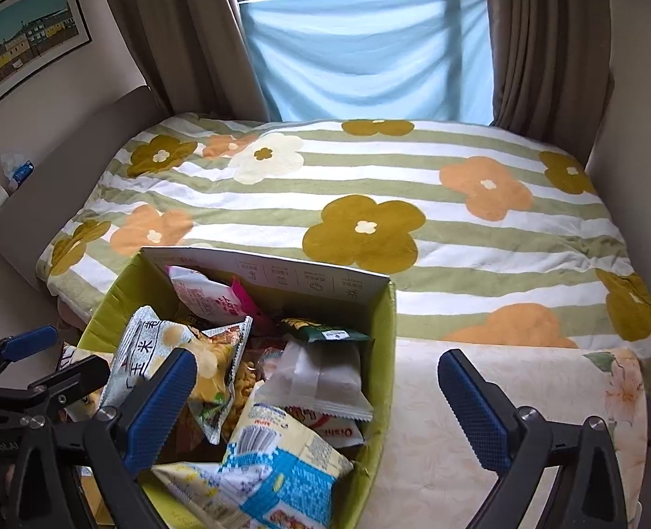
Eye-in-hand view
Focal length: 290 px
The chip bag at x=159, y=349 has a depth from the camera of 176 mm.
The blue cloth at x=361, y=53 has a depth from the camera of 1022 mm.
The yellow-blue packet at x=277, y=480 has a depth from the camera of 120 mm.
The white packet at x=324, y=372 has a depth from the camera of 189 mm.
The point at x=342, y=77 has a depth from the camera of 1124 mm.
